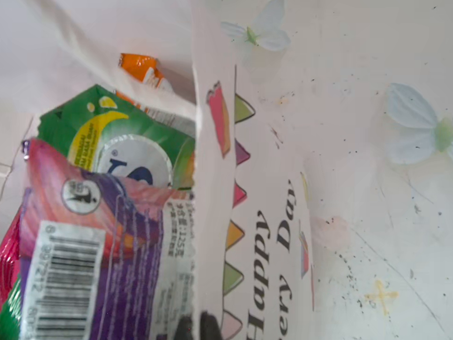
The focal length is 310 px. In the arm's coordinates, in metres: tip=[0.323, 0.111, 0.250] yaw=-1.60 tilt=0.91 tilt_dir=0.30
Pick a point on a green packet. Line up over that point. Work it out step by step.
Green packet: pixel (108, 137)
Spot straight below the gripper: (291, 302)
Gap right in the image ≈ -0.035 m
Gap up in the image ≈ 0.065 m
Image right, in the arm's axes = (cos(yaw), sin(yaw)) = (cos(-1.60), sin(-1.60)) = (-0.029, -1.000)
Image up, in the arm's axes = (-sin(yaw), cos(yaw)) = (1.000, -0.029)
Move = gap right × image right + gap up × image up = -0.035 × (-0.029, -1.000) + 0.065 × (1.000, -0.029) = (0.066, 0.033) m
Target = tip + move = (0.323, 0.111) + (0.066, 0.033) = (0.389, 0.144) m
Distance to move = √(0.066² + 0.033²) = 0.074 m
Lined up before moving (within 0.02 m)? 0.074 ≥ 0.02, so no
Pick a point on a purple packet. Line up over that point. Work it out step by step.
Purple packet: pixel (105, 228)
Spot straight below the gripper: (291, 302)
Gap right in the image ≈ -0.016 m
Gap up in the image ≈ 0.027 m
Image right, in the arm's axes = (cos(yaw), sin(yaw)) = (cos(-1.60), sin(-1.60)) = (-0.029, -1.000)
Image up, in the arm's axes = (-sin(yaw), cos(yaw)) = (1.000, -0.029)
Move = gap right × image right + gap up × image up = -0.016 × (-0.029, -1.000) + 0.027 × (1.000, -0.029) = (0.027, 0.015) m
Target = tip + move = (0.323, 0.111) + (0.027, 0.015) = (0.350, 0.126) m
Distance to move = √(0.027² + 0.015²) = 0.031 m
Lined up before moving (within 0.02 m)? 0.031 ≥ 0.02, so no
